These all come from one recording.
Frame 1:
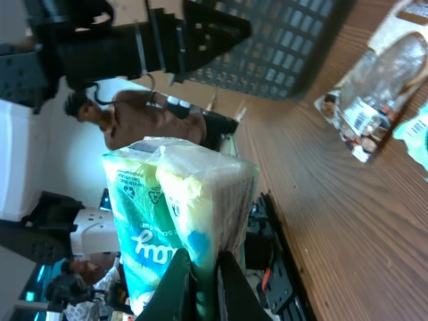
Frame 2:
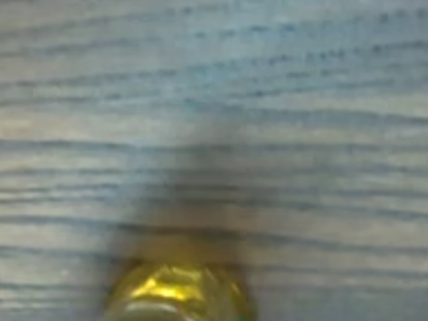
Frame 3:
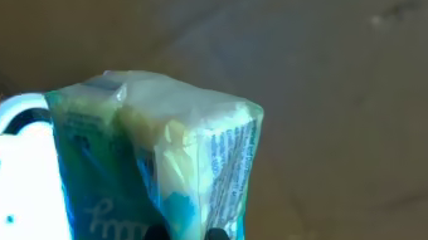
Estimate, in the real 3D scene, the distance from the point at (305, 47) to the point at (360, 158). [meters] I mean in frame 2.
0.03m
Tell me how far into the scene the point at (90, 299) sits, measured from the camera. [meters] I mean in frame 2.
0.20m
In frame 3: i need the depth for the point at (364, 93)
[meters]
0.21m
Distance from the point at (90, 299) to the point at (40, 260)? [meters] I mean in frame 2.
0.02m
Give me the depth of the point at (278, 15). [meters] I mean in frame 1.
0.50m
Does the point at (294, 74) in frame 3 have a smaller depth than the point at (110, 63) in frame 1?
yes
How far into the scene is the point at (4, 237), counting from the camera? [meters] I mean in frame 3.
0.16m
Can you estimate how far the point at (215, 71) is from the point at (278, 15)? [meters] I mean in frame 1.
0.15m
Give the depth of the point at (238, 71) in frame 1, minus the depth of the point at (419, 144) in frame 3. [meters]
0.33m
